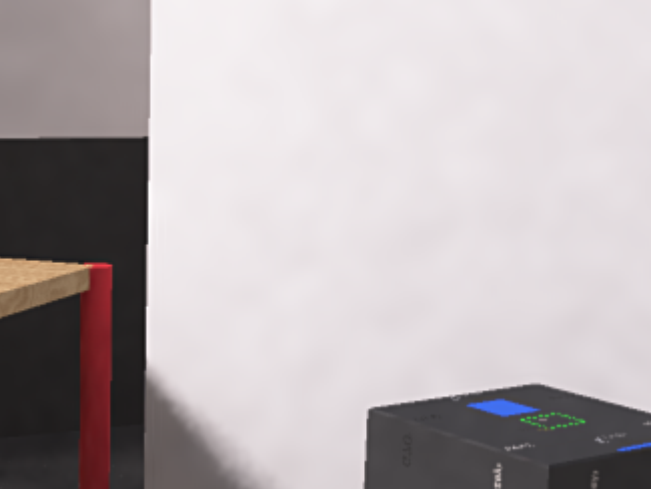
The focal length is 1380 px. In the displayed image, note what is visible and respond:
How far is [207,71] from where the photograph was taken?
0.661m

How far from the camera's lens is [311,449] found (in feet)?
2.051

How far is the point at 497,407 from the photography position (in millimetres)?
424

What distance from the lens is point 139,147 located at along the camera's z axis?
45.29 inches

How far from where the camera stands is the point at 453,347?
56.3 centimetres

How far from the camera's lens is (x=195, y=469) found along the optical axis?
0.686m

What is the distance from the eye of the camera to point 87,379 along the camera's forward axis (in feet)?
2.664
